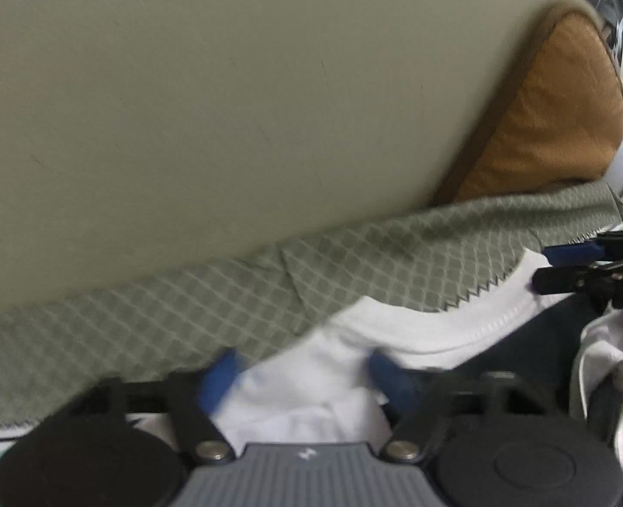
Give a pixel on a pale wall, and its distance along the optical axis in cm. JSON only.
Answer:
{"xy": [170, 111], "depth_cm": 9.9}

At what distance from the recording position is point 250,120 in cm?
11.6

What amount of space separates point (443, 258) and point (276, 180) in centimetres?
12.2

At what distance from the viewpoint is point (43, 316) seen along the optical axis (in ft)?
0.43

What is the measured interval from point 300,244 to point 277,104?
0.09 m

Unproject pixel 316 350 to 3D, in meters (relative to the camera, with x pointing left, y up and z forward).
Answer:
(-0.003, -0.046, 0.148)

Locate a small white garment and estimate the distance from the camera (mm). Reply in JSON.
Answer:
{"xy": [451, 328], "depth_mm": 168}

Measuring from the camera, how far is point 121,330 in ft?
0.49

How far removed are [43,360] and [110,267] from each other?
0.07m

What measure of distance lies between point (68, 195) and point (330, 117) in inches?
4.45

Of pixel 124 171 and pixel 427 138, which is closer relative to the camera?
pixel 124 171

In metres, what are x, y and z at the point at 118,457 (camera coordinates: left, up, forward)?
(0.041, -0.042, 0.048)

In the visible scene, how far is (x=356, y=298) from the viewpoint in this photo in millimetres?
176

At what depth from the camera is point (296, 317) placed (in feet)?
0.55

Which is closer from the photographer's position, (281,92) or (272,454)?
(272,454)

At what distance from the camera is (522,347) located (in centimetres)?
16.3

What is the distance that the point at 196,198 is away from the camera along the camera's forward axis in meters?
0.13

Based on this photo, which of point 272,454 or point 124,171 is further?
point 124,171

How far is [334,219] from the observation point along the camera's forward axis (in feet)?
0.60
